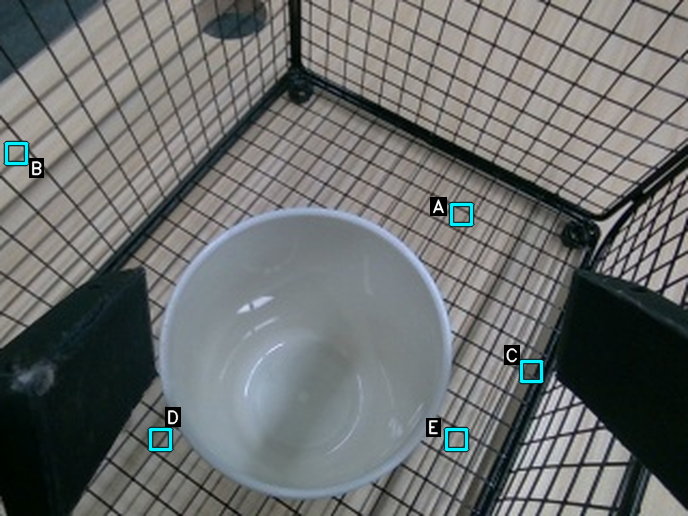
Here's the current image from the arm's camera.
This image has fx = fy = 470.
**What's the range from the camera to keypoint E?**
About 8.3 in.

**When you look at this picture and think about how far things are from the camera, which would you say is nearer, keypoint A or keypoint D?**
Keypoint D.

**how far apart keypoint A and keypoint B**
About 10.1 in.

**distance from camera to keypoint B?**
About 10.0 in.

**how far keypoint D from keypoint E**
About 5.2 in.

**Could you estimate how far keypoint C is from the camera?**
About 8.9 in.

